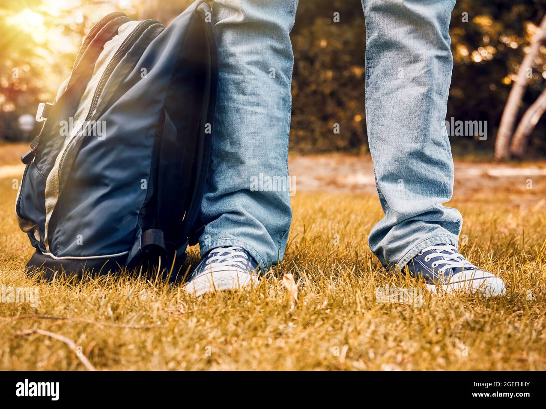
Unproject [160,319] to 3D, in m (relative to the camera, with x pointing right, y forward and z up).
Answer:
(-0.26, 1.00, -0.26)

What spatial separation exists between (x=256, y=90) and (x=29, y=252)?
3.67 ft

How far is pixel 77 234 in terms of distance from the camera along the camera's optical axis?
121 centimetres

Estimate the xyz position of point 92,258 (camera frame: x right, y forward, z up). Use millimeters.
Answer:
(-500, 1208, -150)

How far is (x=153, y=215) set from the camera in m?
1.33

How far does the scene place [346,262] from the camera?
1.53 metres

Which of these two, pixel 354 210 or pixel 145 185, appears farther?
pixel 354 210

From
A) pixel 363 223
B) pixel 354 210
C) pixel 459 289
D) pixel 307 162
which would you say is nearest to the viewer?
pixel 459 289

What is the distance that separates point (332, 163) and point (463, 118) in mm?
3340

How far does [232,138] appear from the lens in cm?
141

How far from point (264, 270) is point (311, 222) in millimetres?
874

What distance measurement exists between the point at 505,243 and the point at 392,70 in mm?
960

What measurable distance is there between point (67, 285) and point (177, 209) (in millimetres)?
371

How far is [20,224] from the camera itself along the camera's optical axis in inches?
53.1

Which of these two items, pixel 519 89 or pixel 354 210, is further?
pixel 519 89

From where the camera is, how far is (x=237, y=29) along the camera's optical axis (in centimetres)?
139

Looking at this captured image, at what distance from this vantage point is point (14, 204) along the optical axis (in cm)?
331

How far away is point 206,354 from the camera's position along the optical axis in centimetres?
86

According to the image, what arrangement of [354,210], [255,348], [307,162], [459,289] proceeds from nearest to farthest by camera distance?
[255,348]
[459,289]
[354,210]
[307,162]

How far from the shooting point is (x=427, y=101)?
136 centimetres

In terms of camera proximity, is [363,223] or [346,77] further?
[346,77]

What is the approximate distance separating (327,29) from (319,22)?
306 mm

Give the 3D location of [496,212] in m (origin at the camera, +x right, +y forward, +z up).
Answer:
(1.47, 2.88, -0.05)
